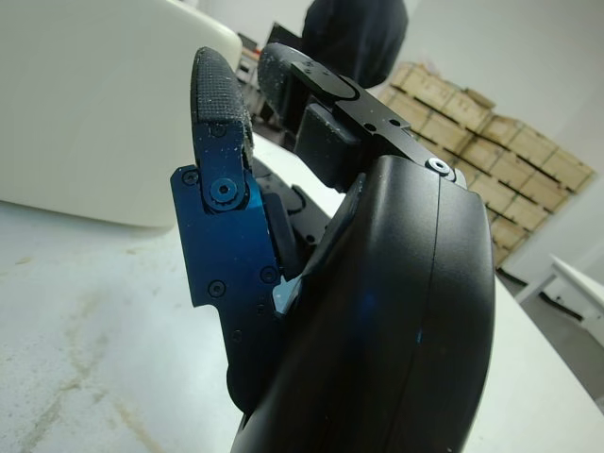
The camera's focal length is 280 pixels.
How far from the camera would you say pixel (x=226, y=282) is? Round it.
7 cm

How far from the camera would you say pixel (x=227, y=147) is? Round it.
7 cm

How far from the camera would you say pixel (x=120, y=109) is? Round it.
18 cm

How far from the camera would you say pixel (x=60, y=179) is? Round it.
19 cm

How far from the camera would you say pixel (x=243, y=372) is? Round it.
7 cm

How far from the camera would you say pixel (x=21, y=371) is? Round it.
13 cm

